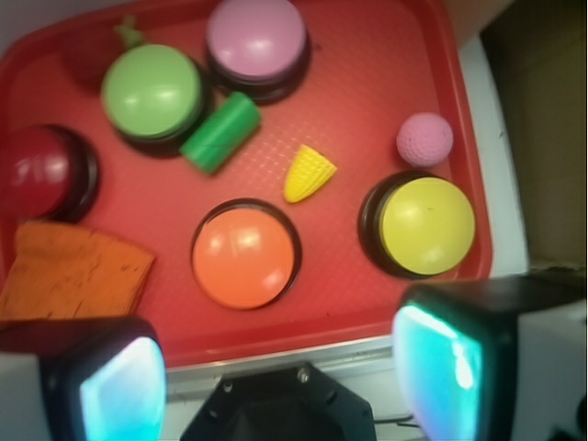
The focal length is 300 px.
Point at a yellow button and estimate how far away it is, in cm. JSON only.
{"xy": [427, 222], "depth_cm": 21.1}
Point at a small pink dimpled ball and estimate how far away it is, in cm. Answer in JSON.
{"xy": [425, 135], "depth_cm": 21.3}
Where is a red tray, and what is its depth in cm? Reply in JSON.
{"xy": [384, 66], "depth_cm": 24.7}
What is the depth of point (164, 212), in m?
0.253
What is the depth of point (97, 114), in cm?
25.3
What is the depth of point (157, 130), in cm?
22.1
